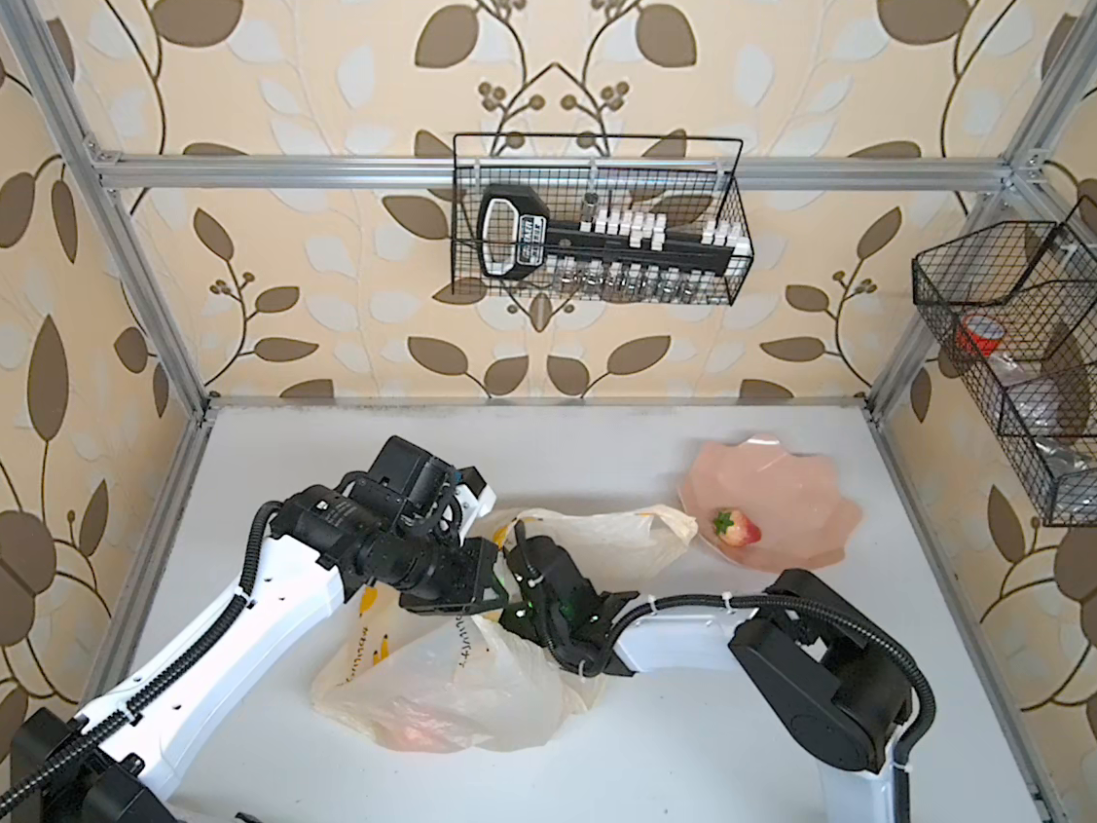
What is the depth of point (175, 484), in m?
1.18
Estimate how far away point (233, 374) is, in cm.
123.0
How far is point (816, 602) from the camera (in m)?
0.55
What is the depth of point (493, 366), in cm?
120.7
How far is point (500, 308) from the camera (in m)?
1.12
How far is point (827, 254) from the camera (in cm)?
104.4
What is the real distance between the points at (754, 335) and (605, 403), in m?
0.27
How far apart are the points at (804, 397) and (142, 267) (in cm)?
108.9
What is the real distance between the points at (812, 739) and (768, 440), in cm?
64.1
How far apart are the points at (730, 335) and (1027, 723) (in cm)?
66.7
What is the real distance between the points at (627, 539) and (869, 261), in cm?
58.9
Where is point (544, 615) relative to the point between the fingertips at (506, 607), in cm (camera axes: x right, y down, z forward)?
4.0, 0.8, 0.1
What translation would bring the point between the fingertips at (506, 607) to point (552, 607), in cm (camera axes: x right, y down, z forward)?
4.8, 0.0, 0.0
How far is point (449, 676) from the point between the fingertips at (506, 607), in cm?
9.4
